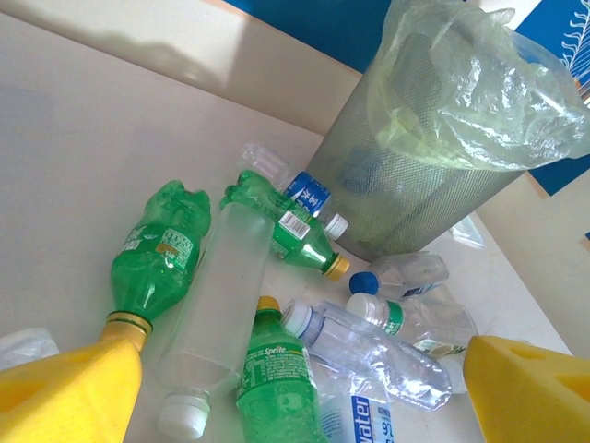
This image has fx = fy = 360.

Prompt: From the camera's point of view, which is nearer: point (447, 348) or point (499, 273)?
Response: point (447, 348)

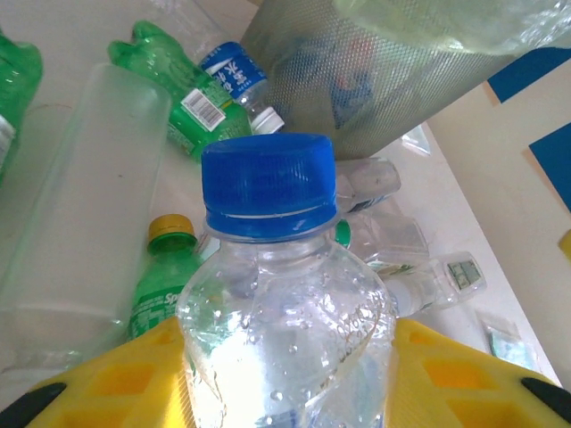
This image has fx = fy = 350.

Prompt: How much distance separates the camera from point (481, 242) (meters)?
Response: 0.631

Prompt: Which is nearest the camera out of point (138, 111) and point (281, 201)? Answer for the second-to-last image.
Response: point (281, 201)

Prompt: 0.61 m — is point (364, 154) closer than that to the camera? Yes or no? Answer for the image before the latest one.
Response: Yes.

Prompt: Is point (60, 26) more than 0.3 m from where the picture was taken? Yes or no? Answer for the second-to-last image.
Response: Yes.

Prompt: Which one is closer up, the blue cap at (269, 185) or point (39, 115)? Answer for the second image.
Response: blue cap at (269, 185)

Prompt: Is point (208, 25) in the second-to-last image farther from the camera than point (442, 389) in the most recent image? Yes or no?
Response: Yes.

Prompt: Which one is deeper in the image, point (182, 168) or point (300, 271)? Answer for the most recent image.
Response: point (182, 168)

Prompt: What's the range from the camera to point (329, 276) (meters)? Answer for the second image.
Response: 0.078

